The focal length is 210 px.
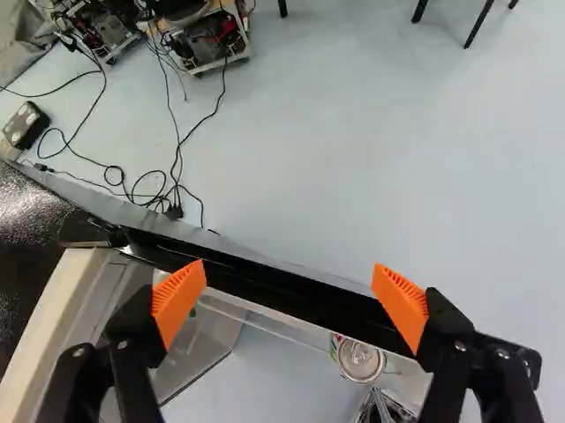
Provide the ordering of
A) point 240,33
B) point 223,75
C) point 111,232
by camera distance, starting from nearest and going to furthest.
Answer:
point 111,232 < point 240,33 < point 223,75

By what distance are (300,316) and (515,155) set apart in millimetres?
1309

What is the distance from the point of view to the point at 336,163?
43.41 inches

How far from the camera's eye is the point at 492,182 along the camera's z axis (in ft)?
3.06

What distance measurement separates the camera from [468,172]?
96.3 cm

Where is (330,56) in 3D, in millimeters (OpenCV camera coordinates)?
(238, -1004, 1271)

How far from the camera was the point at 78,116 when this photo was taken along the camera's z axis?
1.65 m

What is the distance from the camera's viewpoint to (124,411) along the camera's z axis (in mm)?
75

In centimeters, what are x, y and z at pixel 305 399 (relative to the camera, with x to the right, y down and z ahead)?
(5.5, 73.0, 85.3)

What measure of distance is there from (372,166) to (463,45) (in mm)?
870

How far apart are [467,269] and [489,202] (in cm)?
31.9

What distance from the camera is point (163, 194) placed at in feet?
4.24

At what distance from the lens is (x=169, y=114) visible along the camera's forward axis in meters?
1.44

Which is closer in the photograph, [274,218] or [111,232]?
[111,232]

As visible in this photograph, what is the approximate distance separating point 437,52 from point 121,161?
6.771ft

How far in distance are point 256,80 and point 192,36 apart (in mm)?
417

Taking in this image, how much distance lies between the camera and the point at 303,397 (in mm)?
857

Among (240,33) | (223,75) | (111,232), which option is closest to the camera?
(111,232)

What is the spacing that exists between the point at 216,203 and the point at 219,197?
0.111 feet

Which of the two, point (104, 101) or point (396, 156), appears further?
point (104, 101)

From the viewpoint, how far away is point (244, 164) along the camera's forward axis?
48.03 inches

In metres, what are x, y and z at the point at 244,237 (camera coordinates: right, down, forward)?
(-0.251, 0.086, 1.118)
